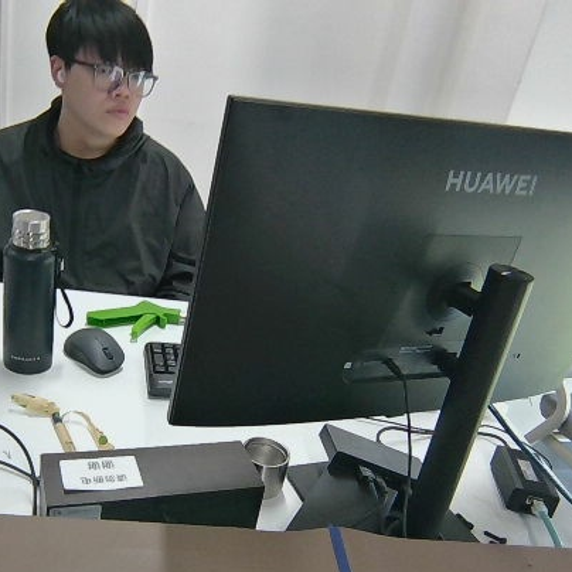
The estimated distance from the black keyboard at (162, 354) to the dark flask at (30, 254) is 257 mm.
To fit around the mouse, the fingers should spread 91 mm.
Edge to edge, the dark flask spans 66 mm.
